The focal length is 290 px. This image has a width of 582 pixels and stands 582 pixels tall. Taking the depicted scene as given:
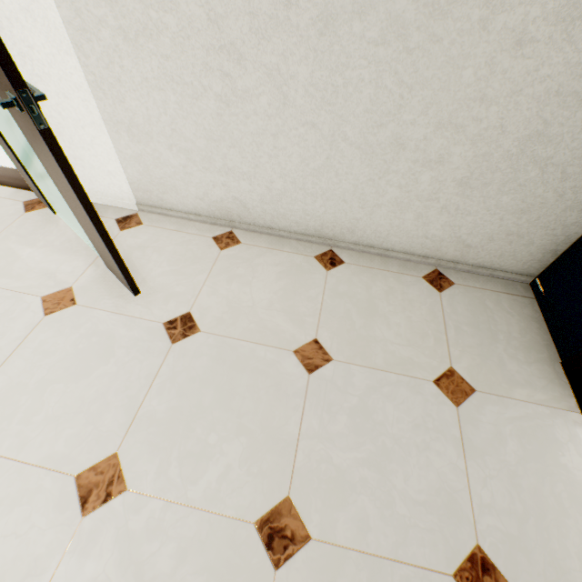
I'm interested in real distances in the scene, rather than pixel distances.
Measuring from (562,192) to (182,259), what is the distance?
7.30ft

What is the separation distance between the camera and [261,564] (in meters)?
1.05

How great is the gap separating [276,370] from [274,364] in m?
0.04

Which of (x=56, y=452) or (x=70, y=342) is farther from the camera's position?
(x=70, y=342)

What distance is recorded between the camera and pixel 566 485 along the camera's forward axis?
4.17ft

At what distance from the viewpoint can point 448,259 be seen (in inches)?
79.5

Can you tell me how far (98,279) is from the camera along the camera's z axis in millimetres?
1807

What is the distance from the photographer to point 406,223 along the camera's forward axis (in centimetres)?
187

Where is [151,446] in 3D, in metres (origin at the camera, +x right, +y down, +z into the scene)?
(-0.61, 0.67, 1.26)

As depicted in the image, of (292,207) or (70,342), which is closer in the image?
(70,342)

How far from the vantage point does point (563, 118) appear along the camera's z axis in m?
1.30

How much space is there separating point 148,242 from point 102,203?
0.62m

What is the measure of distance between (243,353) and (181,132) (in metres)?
1.33

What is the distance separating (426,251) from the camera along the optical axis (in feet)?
6.58

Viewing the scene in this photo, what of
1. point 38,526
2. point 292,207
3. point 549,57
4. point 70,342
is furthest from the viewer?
point 292,207

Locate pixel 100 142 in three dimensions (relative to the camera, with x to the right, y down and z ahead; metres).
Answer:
(-1.22, -0.95, 1.87)

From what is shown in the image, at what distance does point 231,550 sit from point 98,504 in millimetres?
546

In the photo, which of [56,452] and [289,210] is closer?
[56,452]

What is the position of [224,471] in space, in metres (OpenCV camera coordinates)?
(-0.28, 0.76, 1.22)

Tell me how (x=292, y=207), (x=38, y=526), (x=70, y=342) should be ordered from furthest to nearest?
(x=292, y=207), (x=70, y=342), (x=38, y=526)

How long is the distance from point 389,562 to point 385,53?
2039mm

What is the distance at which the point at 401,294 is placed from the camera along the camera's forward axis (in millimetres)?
1889

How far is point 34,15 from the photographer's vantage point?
55.4 inches
